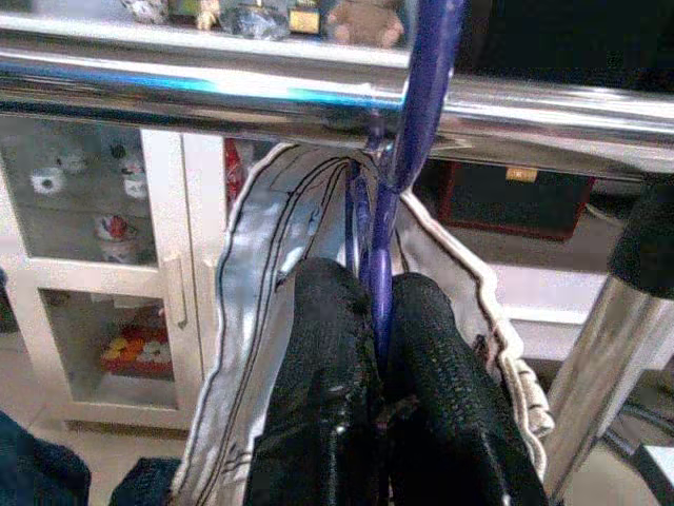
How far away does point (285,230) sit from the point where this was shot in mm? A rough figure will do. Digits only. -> 159
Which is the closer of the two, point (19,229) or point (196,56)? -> point (196,56)
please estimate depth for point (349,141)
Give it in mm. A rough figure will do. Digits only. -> 105
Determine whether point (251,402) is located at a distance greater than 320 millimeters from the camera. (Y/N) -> N
